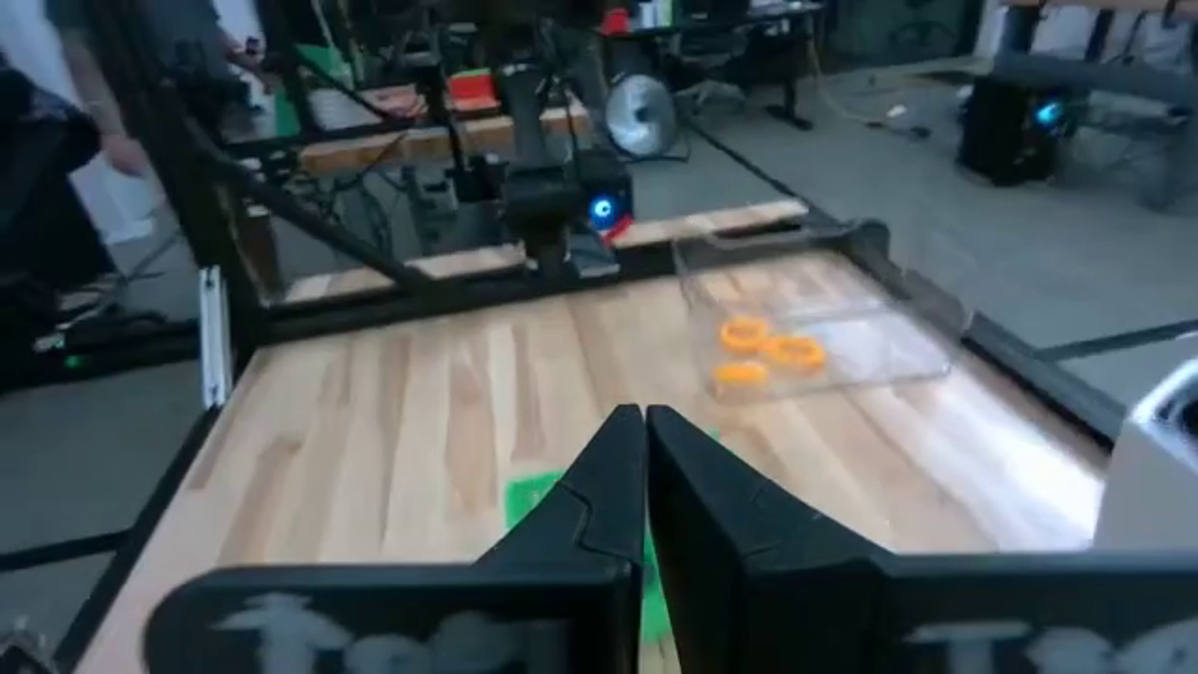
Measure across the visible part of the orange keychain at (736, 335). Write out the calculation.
Real size ~ 4.6 cm
Edges: (719, 335), (766, 335)
Apparent size = 766 - 719 = 47 px
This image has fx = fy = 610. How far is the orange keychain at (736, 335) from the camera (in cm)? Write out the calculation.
Distance from the camera = focal length * real size / apparent size = 610 * 4.6 / 47 = 59.7 cm
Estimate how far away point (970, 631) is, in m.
0.04
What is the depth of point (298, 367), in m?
0.67
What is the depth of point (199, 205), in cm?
62.5
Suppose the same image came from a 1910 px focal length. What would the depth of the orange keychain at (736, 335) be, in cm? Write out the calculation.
Distance from the camera = focal length * real size / apparent size = 1910 * 4.6 / 47 = 186.9 cm
